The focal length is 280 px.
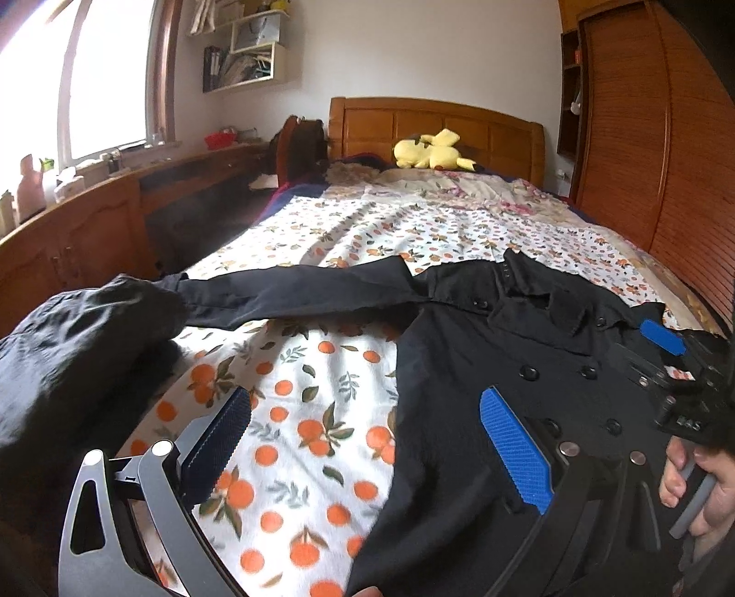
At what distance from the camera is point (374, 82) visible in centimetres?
146.9

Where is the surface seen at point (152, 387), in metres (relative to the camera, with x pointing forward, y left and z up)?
(0.228, 0.227, -0.084)

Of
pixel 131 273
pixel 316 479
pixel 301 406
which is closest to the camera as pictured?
pixel 316 479

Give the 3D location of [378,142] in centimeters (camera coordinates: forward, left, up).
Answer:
(160.5, -8.0, 107.6)

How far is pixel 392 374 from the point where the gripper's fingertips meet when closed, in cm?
19.2

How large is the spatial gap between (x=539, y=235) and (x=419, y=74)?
58.85 inches

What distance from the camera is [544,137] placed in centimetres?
148.2

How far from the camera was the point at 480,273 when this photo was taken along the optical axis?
482 mm

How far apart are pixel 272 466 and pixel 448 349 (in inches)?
9.14

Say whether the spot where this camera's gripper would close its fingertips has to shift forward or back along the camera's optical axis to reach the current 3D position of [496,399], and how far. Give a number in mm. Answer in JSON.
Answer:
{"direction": "back", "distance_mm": 33}

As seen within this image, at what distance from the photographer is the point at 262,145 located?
1.605 metres

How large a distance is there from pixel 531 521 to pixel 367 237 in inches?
24.11

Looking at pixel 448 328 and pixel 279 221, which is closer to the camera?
pixel 448 328

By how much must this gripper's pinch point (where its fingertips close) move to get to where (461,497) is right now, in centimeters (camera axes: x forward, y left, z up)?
(4.5, -7.5, -11.3)

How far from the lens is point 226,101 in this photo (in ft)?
5.095

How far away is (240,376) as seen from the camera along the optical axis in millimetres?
289

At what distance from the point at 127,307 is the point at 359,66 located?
6.724 ft

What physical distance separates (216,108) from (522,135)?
2233 mm

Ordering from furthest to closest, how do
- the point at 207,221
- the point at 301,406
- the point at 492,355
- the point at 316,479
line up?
1. the point at 207,221
2. the point at 492,355
3. the point at 301,406
4. the point at 316,479

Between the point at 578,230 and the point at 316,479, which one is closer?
the point at 316,479

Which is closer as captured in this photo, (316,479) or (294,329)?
(316,479)

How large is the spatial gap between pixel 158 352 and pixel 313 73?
6.828 feet

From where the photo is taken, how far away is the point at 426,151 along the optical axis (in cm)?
146.3

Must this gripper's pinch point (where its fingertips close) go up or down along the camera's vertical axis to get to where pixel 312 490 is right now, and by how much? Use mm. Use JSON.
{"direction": "down", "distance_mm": 111}

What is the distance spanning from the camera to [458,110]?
4.822 ft

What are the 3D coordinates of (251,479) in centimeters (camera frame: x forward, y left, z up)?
(19.3, 9.7, -14.4)

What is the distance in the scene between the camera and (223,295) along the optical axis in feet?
1.335
